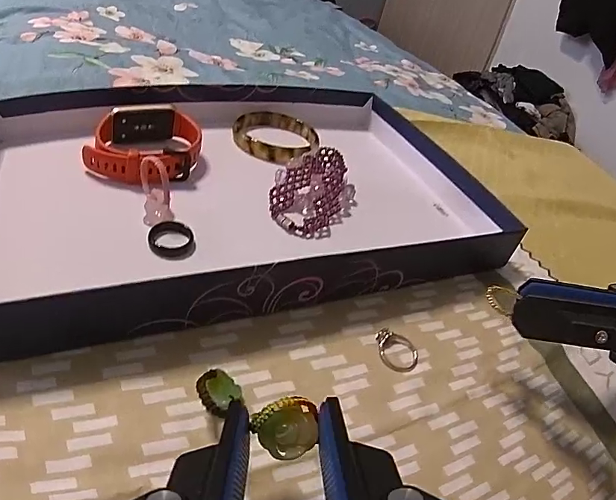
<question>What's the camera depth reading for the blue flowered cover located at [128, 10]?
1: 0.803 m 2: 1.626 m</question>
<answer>1</answer>
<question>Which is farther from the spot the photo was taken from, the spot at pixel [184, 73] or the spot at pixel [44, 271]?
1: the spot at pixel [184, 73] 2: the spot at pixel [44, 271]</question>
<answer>1</answer>
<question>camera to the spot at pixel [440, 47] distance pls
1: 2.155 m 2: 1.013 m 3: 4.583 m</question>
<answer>1</answer>
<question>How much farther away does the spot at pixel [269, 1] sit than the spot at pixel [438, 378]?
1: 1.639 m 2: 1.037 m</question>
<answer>2</answer>
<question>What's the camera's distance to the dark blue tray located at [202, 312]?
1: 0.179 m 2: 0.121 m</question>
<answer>1</answer>
